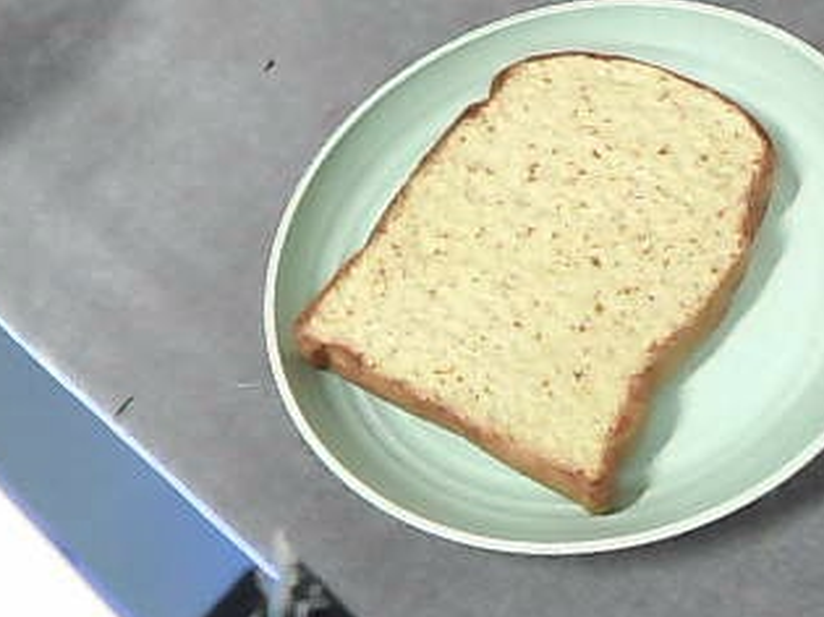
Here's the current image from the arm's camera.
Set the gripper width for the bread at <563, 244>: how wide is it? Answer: 4.4 inches
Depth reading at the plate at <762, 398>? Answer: 13.7 inches
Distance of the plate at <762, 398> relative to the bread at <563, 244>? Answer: 3.0 inches
